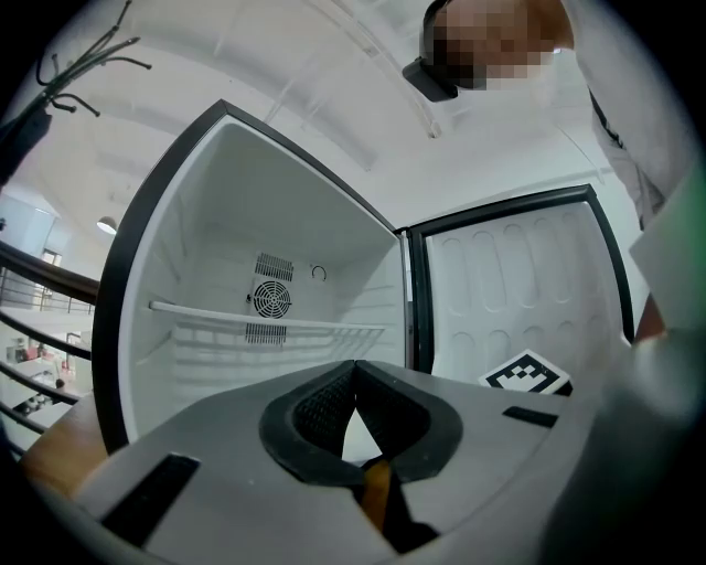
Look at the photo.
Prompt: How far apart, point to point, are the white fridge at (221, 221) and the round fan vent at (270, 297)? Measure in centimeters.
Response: 18.3 centimeters

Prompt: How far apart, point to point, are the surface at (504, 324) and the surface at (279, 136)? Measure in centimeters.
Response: 43.3 centimeters

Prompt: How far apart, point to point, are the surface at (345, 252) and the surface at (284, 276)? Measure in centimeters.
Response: 15.9 centimeters

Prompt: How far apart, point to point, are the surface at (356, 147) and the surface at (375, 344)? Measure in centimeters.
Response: 350.8 centimeters

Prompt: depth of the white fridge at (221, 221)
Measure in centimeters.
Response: 25.6 centimeters

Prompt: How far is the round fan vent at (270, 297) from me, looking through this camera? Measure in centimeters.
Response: 33.6 centimeters

